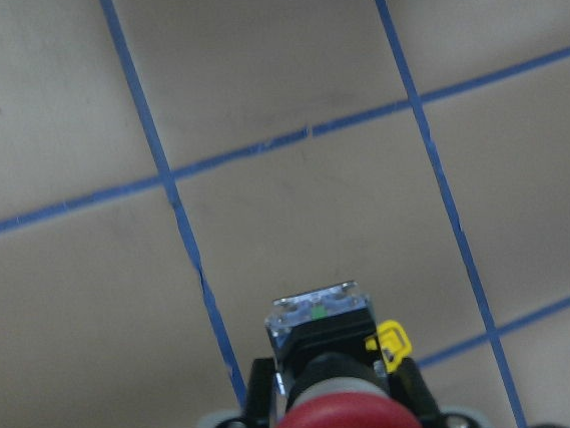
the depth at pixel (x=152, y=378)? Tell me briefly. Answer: It's 0.393 m away.
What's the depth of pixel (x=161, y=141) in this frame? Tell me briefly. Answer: 0.403 m from the camera.
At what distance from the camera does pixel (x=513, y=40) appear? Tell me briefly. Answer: 0.451 m.
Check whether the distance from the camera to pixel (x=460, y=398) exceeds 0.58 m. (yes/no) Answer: No
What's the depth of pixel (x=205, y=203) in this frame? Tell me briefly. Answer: It's roughly 0.405 m from the lens.
